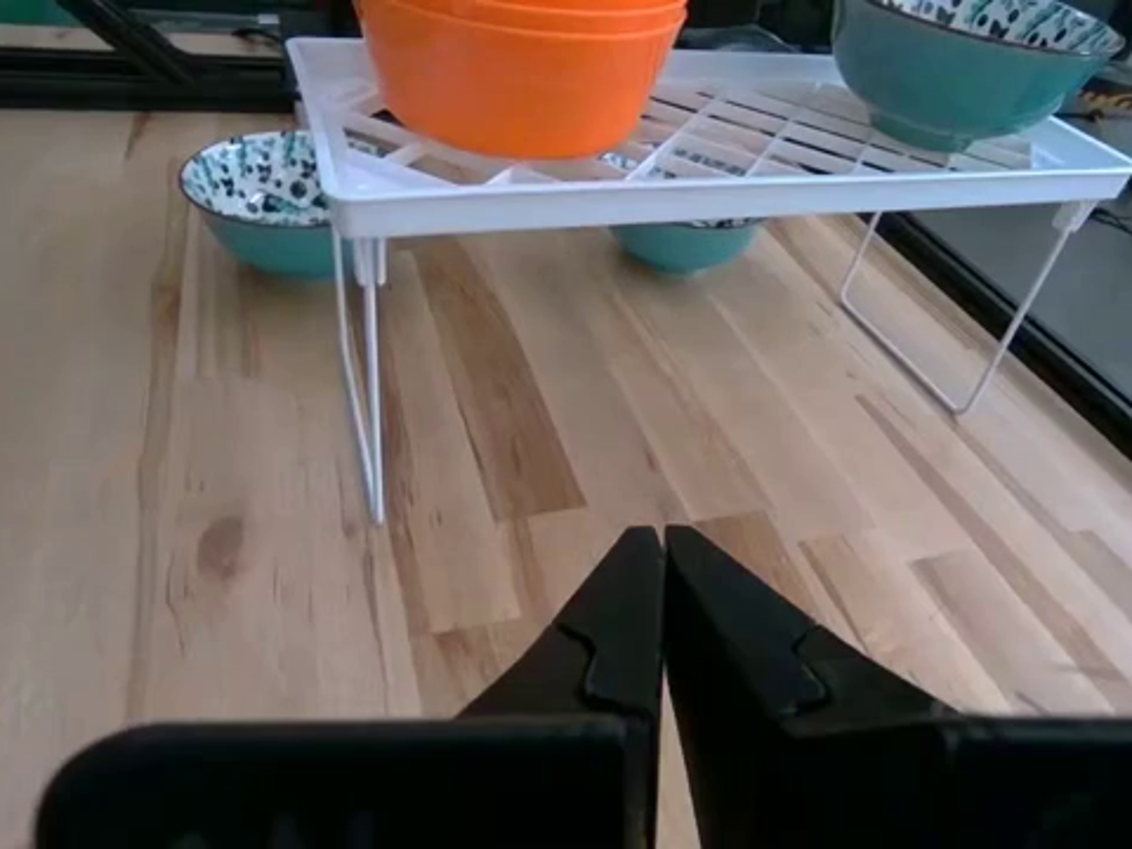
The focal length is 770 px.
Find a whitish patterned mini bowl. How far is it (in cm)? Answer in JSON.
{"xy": [253, 189], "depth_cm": 46.2}
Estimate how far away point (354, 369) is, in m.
0.400
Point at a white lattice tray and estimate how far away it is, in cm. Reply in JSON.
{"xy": [755, 145], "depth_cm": 31.4}
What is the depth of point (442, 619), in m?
0.297
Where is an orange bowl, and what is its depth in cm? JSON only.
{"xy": [510, 93], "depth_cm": 24.2}
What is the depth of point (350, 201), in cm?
21.6
